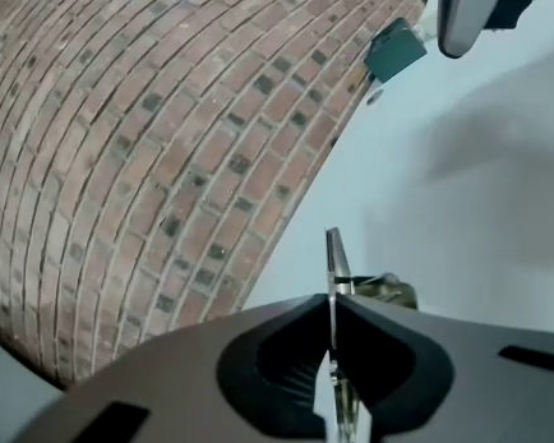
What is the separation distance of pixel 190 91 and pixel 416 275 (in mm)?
514

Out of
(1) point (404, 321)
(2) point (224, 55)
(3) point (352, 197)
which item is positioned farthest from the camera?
(2) point (224, 55)

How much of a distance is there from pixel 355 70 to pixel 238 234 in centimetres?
57.8

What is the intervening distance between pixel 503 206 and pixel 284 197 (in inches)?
16.23

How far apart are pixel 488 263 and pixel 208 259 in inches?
18.59

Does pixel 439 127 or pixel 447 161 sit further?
pixel 439 127

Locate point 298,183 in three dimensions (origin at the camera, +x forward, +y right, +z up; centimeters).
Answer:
(46.7, 5.0, 9.4)

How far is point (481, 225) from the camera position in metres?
0.105

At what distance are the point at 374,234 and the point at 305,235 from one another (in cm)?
16.7

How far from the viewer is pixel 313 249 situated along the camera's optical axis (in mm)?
326

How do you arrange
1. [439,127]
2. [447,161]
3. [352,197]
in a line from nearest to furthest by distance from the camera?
[447,161]
[439,127]
[352,197]

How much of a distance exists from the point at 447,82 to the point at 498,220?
268mm

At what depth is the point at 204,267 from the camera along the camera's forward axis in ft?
1.451

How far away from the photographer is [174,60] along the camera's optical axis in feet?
1.118

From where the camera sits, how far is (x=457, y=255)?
11.8 cm

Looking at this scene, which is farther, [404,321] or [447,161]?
[447,161]

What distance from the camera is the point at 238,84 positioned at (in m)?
0.388

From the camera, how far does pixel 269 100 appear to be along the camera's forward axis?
41.2cm

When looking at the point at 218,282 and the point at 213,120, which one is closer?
the point at 213,120

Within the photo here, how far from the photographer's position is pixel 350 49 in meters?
0.431

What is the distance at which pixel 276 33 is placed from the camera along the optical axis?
0.377 meters

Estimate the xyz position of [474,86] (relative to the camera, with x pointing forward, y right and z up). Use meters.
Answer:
(0.137, 0.264, 0.189)

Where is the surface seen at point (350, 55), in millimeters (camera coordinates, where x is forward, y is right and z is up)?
(434, 198, 511)
